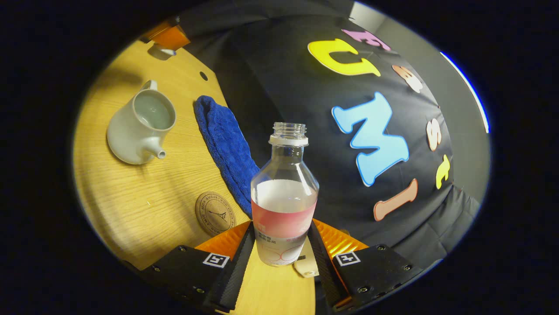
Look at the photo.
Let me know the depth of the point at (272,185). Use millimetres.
99 millimetres.
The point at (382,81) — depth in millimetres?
452 millimetres.
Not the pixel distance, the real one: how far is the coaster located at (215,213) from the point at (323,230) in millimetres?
152 millimetres.
